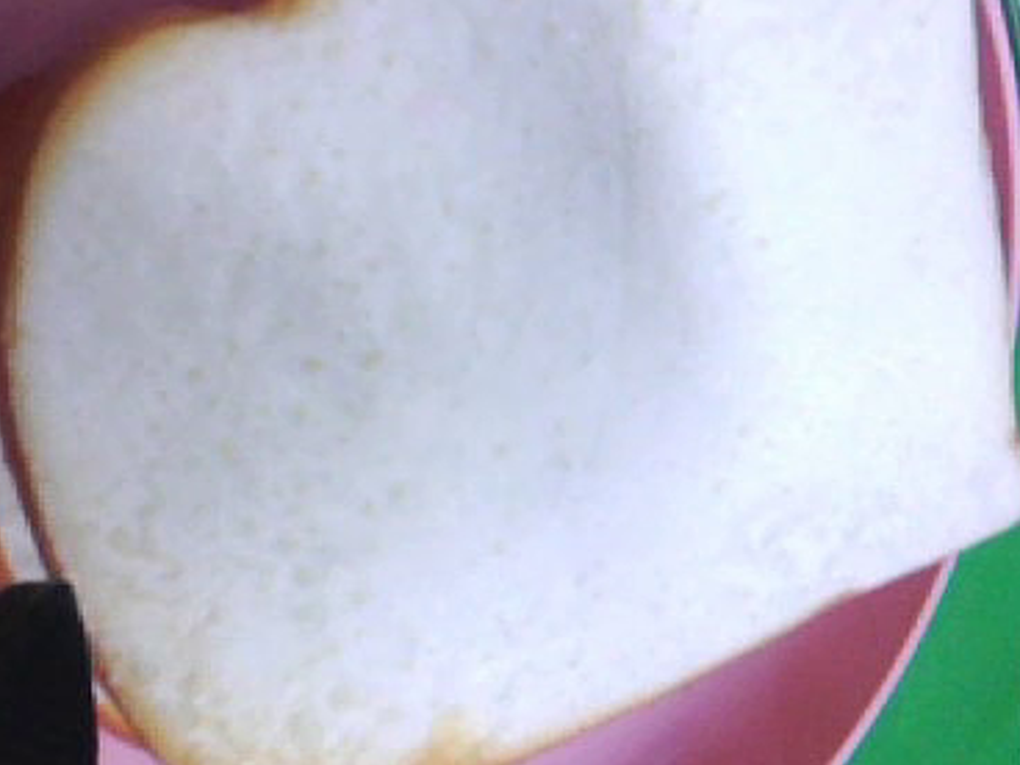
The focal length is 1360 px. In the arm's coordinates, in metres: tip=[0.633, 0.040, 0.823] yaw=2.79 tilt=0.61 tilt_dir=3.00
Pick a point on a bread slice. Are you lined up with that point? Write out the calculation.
Bread slice: at (500, 322)
Going straight down, the gripper lands at: (350, 521)
Error right in the picture ≈ 0.017 m
Error up in the picture ≈ 0.020 m
Picture right, in the arm's axes = (cos(yaw), sin(yaw)) = (cos(2.79), sin(2.79)) = (-0.939, 0.344)
Picture up, in the arm's axes = (-sin(yaw), cos(yaw)) = (-0.344, -0.939)
Move = error right · picture right + error up · picture up = 0.017 · (-0.939, 0.344) + 0.020 · (-0.344, -0.939) = (-0.023, -0.013) m
Target = tip + move = (0.633, 0.040) + (-0.023, -0.013) = (0.610, 0.027) m
Length of the move = √((-0.023)² + (-0.013)²) = 0.026 m
Lined up (within 0.02 m)? 0.026 ≥ 0.02, so no
